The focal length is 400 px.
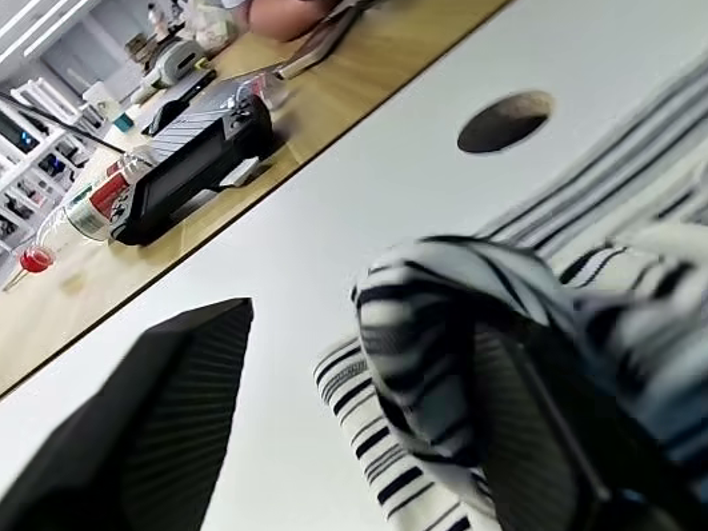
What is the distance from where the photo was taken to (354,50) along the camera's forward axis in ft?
1.629

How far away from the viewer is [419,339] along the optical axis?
8.4cm

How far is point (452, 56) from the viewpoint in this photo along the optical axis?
0.328 meters

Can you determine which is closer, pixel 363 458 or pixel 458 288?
pixel 458 288

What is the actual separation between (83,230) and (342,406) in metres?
0.493

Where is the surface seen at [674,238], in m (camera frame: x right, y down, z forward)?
(0.100, -0.008, 0.126)

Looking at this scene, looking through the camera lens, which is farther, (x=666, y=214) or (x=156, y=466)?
(x=666, y=214)

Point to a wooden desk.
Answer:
(374, 40)

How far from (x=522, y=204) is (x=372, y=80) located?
274 mm

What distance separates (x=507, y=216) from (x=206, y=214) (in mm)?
319

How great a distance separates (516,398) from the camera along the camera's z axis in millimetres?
65

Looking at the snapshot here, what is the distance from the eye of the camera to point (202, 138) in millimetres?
472

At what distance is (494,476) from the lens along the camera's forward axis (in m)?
0.074

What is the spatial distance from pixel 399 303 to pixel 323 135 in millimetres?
319

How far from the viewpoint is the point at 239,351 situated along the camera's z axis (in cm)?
9.0

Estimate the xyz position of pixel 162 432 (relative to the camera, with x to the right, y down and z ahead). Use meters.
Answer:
(-0.029, 0.025, 0.060)

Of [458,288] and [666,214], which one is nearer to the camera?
[458,288]

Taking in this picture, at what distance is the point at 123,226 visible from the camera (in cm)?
44.0
